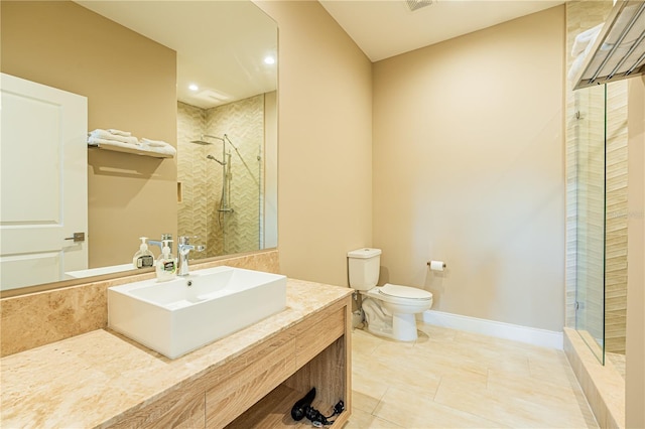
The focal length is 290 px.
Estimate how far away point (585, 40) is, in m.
1.201
